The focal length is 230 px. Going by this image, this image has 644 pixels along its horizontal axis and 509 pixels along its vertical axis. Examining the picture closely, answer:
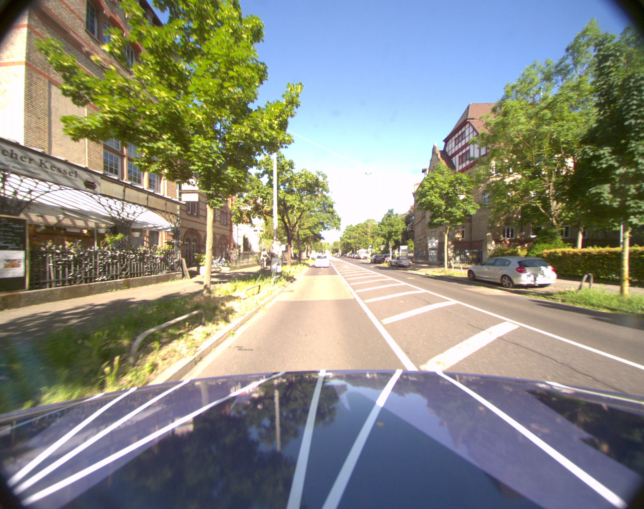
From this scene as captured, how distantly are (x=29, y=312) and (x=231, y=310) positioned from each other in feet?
14.8

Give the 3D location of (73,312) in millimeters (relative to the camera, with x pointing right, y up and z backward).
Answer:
(-5881, -1308, -5326)

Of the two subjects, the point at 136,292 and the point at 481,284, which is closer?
the point at 136,292

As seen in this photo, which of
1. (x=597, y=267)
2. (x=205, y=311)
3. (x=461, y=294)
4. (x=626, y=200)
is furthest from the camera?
(x=597, y=267)

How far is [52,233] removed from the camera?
8898 mm

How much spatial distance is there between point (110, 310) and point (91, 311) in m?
0.36

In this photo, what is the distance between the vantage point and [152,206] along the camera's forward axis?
9153 mm

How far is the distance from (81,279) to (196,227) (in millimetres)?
17488

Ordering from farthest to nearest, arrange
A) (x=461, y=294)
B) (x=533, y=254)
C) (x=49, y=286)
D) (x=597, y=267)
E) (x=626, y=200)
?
(x=533, y=254) > (x=597, y=267) > (x=461, y=294) > (x=626, y=200) > (x=49, y=286)

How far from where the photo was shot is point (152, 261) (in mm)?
9240

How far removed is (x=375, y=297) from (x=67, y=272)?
30.2 feet

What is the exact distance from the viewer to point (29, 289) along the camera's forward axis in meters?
5.36

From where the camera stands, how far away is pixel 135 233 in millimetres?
8412

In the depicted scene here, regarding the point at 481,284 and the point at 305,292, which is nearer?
the point at 305,292

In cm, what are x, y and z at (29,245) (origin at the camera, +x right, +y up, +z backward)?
(-714, 28, -549)

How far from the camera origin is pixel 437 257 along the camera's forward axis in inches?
1167

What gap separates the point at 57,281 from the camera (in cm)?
596

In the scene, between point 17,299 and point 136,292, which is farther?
point 136,292

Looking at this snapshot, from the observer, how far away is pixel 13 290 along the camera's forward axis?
16.6ft

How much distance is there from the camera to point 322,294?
30.9 ft

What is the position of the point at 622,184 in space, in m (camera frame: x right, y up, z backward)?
(8.62, 2.09, -6.52)

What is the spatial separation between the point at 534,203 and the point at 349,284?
18650 millimetres

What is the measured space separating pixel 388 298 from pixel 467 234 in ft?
90.1
